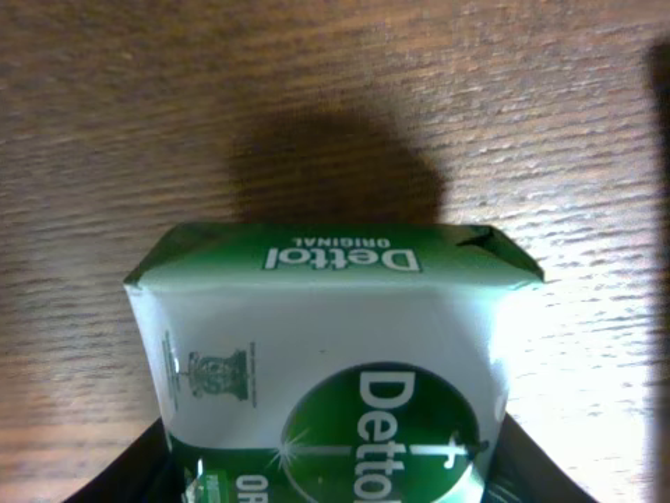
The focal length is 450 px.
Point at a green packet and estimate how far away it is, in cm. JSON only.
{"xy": [332, 333], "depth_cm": 5.8}
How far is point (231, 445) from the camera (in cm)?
6.4
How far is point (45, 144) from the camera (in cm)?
8.1
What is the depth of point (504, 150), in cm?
8.2
